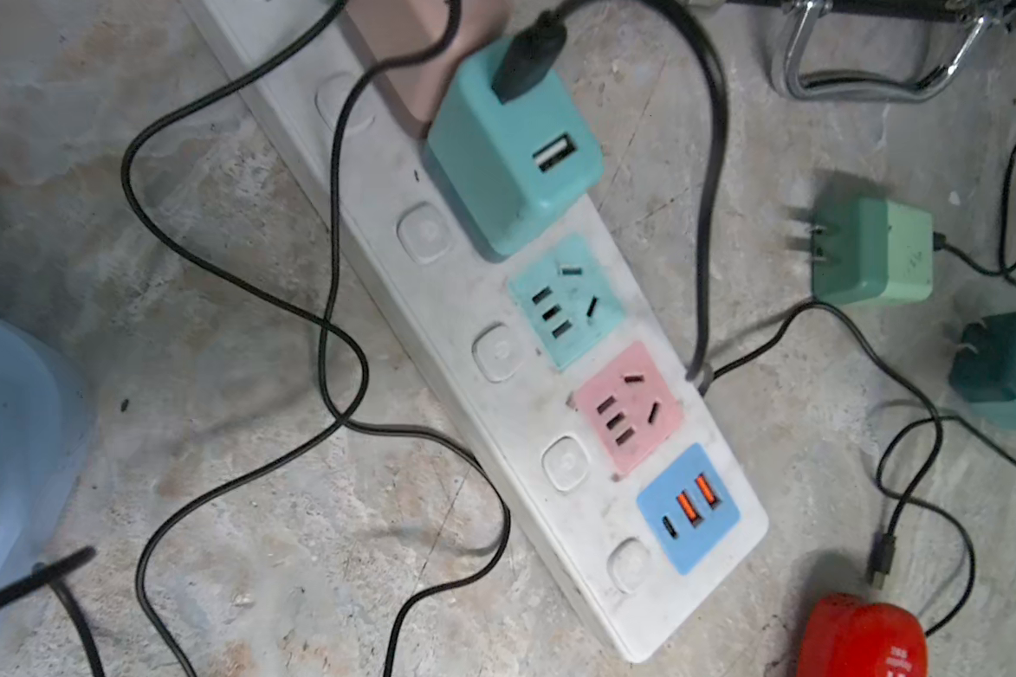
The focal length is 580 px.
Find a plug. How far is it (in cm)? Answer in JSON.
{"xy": [515, 157], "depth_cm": 14.4}
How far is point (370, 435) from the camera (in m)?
0.21
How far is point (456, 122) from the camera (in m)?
0.15
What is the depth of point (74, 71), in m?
0.18
